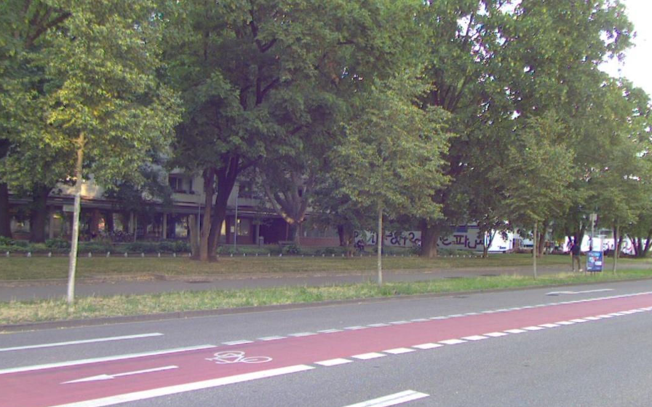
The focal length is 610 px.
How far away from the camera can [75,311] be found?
1076cm

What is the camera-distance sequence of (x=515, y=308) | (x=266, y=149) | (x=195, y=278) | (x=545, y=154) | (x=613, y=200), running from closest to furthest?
(x=515, y=308) < (x=266, y=149) < (x=195, y=278) < (x=545, y=154) < (x=613, y=200)

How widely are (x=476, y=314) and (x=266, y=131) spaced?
302 inches

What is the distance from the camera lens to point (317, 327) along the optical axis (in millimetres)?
10735

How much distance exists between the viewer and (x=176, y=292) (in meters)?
14.9

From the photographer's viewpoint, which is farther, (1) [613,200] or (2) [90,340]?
(1) [613,200]

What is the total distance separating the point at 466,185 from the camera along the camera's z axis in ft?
96.3

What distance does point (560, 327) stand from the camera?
11.7 m

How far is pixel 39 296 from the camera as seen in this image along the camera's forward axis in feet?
41.5

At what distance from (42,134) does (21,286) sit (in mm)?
5294

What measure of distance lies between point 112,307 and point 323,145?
12.6 metres

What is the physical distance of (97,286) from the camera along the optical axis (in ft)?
51.1

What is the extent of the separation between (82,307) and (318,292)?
6545mm

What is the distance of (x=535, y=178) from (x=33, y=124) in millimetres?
22095

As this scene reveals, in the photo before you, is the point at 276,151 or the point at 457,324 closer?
the point at 457,324

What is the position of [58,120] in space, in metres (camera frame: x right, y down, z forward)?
(-5.23, -1.58, 11.49)

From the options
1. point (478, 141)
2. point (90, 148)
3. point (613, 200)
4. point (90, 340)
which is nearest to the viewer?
point (90, 340)

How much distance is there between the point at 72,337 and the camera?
29.2 ft

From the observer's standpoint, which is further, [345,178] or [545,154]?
[545,154]

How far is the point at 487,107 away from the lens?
90.3 ft

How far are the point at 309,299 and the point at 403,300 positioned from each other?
2908 mm

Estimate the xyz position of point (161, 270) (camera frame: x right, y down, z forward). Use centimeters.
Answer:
(-532, 207, 1918)

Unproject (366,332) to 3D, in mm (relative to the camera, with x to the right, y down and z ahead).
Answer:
(654, 2066, 10164)
